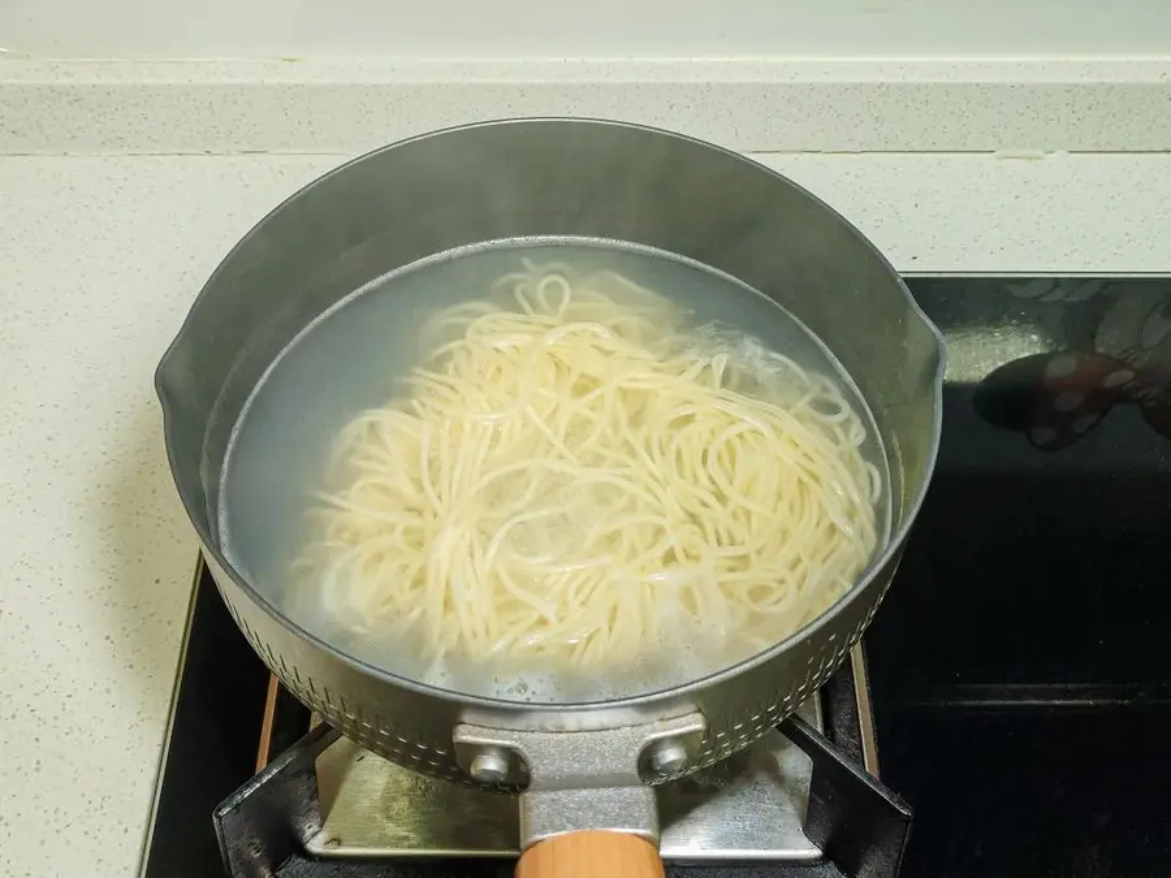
camera to the pot rim at column 616, row 701 distance pls
Report lengths in centimeters. Just the number. -> 44.1
Along the viewing direction, how far away is point column 653, row 727 (centimeters)? Just the number. -> 44.8
dist the pot rim at column 616, row 701 to point column 55, row 718 (centimeters)? Just the number. -> 24.1
